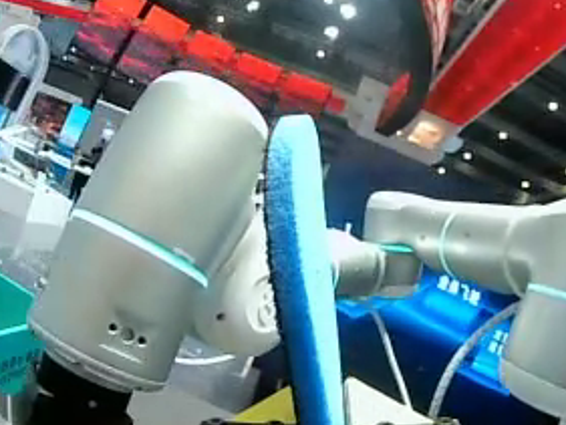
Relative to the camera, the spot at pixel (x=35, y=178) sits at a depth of 482.8 centimetres.
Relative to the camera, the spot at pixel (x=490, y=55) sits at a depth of 485.0 centimetres.
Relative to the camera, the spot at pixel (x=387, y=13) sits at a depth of 547.4 centimetres.
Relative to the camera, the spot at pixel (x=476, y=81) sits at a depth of 541.6 centimetres.
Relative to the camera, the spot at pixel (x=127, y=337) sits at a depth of 20.8 centimetres.
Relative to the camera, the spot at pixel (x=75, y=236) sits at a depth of 21.5 centimetres.
